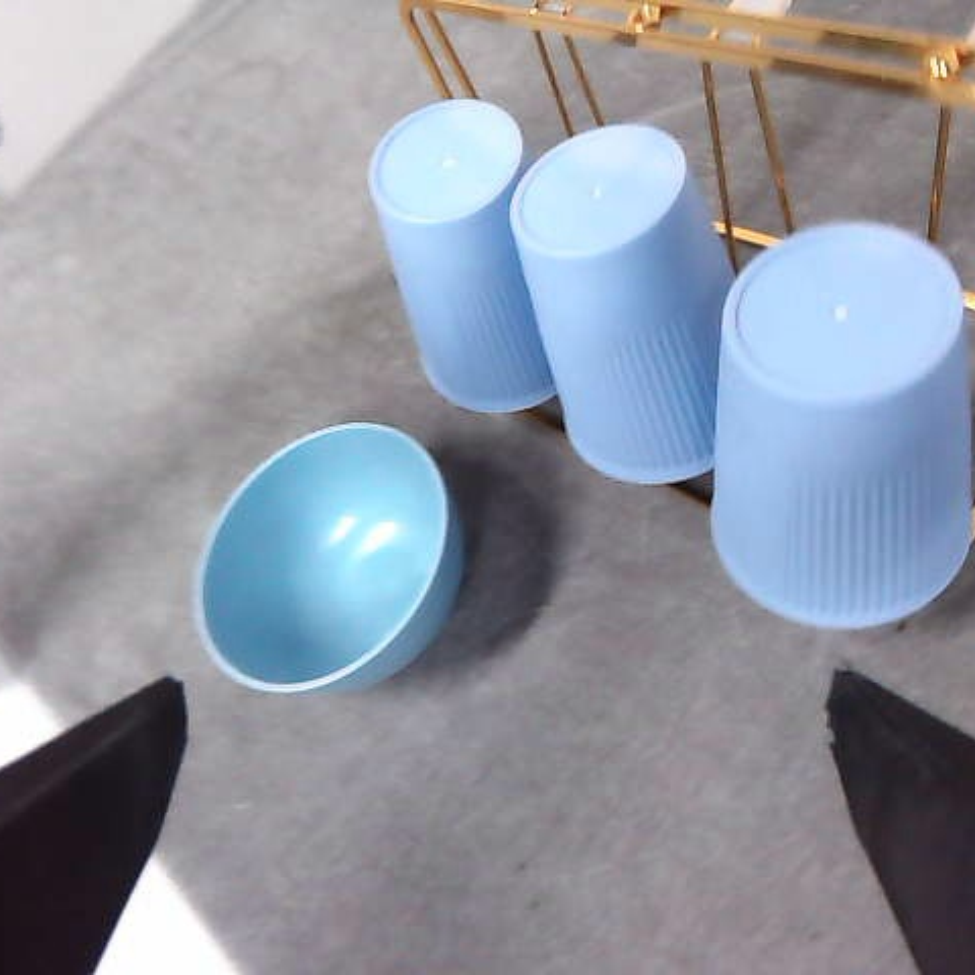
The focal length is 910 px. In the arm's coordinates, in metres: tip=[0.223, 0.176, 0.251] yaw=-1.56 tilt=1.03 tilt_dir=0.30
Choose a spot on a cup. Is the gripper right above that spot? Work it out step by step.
Cup: at (447, 163)
Spot straight below the gripper: (806, 942)
Offset right in the picture ≈ -0.056 m
Offset up in the picture ≈ 0.227 m
Picture right, in the arm's axes = (cos(yaw), sin(yaw)) = (cos(-1.56), sin(-1.56)) = (0.011, -1.000)
Picture up, in the arm's axes = (-sin(yaw), cos(yaw)) = (1.000, 0.011)
Move = offset right × picture right + offset up × picture up = -0.056 × (0.011, -1.000) + 0.227 × (1.000, 0.011) = (0.226, 0.058) m
Target = tip + move = (0.223, 0.176) + (0.226, 0.058) = (0.449, 0.234) m
Distance to move = √(0.226² + 0.058²) = 0.233 m
Lined up (within 0.02 m)? 0.233 ≥ 0.02, so no
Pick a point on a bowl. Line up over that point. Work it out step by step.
Bowl: at (332, 567)
Spot straight below the gripper: (806, 942)
Offset right in the picture ≈ -0.182 m
Offset up in the picture ≈ 0.162 m
Picture right, in the arm's axes = (cos(yaw), sin(yaw)) = (cos(-1.56), sin(-1.56)) = (0.011, -1.000)
Picture up, in the arm's axes = (-sin(yaw), cos(yaw)) = (1.000, 0.011)
Move = offset right × picture right + offset up × picture up = -0.182 × (0.011, -1.000) + 0.162 × (1.000, 0.011) = (0.160, 0.184) m
Target = tip + move = (0.223, 0.176) + (0.160, 0.184) = (0.383, 0.360) m
Distance to move = √(0.160² + 0.184²) = 0.244 m
Lined up already (within 0.02 m)? 0.244 ≥ 0.02, so no
